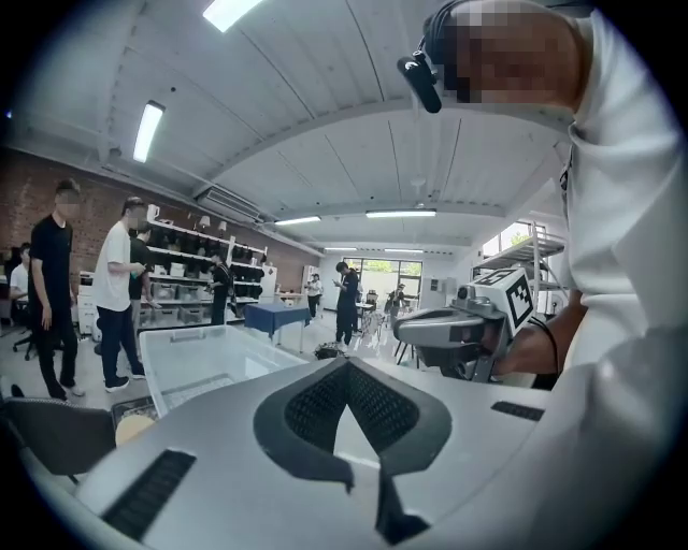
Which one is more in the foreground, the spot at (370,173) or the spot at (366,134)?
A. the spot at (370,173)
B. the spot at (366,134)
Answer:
B
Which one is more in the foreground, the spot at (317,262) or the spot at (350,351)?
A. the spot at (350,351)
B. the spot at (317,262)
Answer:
A
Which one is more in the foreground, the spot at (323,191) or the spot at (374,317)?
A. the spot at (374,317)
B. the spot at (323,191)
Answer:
B
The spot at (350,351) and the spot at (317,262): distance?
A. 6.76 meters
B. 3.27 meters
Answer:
B
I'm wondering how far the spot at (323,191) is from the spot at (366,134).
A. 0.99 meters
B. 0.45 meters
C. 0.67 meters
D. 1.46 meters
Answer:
D
